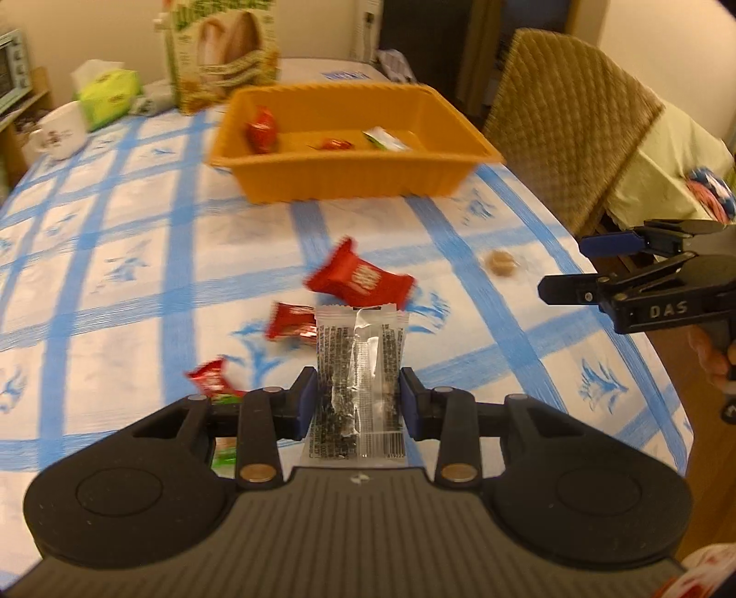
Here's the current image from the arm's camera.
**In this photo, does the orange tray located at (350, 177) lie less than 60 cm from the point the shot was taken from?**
Yes.

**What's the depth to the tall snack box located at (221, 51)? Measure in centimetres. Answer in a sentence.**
Looking through the camera, the tall snack box located at (221, 51) is about 42.1 cm away.

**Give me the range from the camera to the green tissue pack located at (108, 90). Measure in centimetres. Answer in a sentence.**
Looking through the camera, the green tissue pack located at (108, 90) is about 43.8 cm away.

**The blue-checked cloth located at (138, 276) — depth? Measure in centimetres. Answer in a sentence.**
Seen from the camera, the blue-checked cloth located at (138, 276) lies at a depth of 25.1 cm.

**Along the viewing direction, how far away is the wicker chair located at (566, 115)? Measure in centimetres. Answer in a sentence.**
The photo places the wicker chair located at (566, 115) at a depth of 62.6 cm.

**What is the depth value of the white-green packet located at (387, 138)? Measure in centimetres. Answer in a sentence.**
The camera sees the white-green packet located at (387, 138) at a depth of 37.3 cm.

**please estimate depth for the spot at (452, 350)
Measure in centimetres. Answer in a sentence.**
From where the picture was taken, the spot at (452, 350) is about 23.3 cm away.

